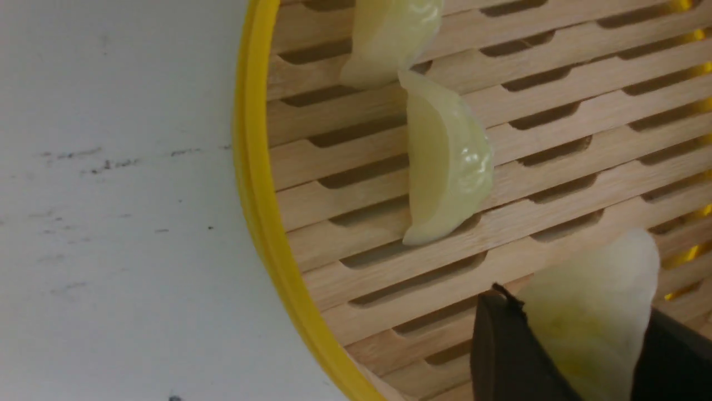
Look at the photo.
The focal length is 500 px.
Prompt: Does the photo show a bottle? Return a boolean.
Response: false

